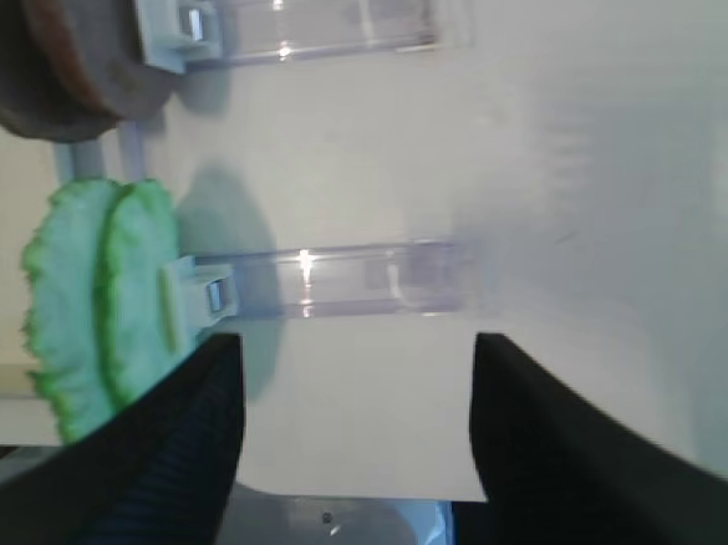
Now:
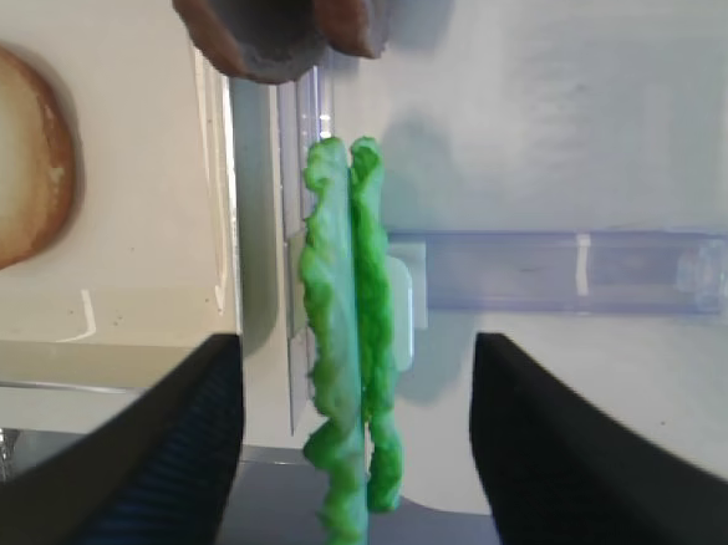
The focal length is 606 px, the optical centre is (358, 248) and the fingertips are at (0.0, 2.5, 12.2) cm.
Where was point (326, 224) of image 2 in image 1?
[56, 227]
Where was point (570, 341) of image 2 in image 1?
[354, 338]
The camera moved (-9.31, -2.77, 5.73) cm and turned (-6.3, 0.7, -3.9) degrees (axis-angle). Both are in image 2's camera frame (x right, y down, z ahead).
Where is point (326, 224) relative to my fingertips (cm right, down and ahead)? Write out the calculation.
Same point in image 1: (56, 227)
Lens distortion: small
Corrected for the turn = (56, 227) rotated by (6.3, -0.7, 3.9) degrees = (48, 138)
Shift in x = 48 - 326 = -278 px
Pixels from centre = 48 - 358 = -310 px
Depth = (focal length * move right - pixels from centre * move ahead) / shift = (606 * (-9.31) - (-310) * 5.73) / (-278) = (-5641.86 - (-1776.3)) / (-278) = -3865.56 / (-278) = 13.9 cm
Right of the camera = (x - centre x) * depth / focal length = (326 - 358) * 13.9 / 606 = -0.7 cm
Down from the camera = (y - centre y) * depth / focal length = (224 - 248) * 13.9 / 606 = -0.6 cm
Offset = (right, down, depth) - fingertips = (-0.7, -0.6, 13.9) - (0.0, 2.5, 12.2) = (-0.7, -3.1, 1.7) cm
Between the fingers? no
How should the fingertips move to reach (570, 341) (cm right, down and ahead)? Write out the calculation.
Same point in image 1: (354, 338)
Lens distortion: small
Corrected for the turn = (354, 338) rotated by (6.3, -0.7, 3.9) degrees = (343, 270)
Shift in x = 343 - 570 = -227 px
Pixels from centre = 343 - 358 = -15 px
Depth = (focal length * move right - pixels from centre * move ahead) / shift = (606 * (-9.31) - (-15) * 5.73) / (-227) = (-5641.86 - (-85.95)) / (-227) = -5555.91 / (-227) = 24.5 cm
Right of the camera = (x - centre x) * depth / focal length = (570 - 358) * 24.5 / 606 = 8.6 cm
Down from the camera = (y - centre y) * depth / focal length = (341 - 248) * 24.5 / 606 = 3.8 cm
Offset = (right, down, depth) - fingertips = (8.6, 3.8, 24.5) - (0.0, 2.5, 12.2) = (8.6, 1.3, 12.3) cm
Between the fingers? no
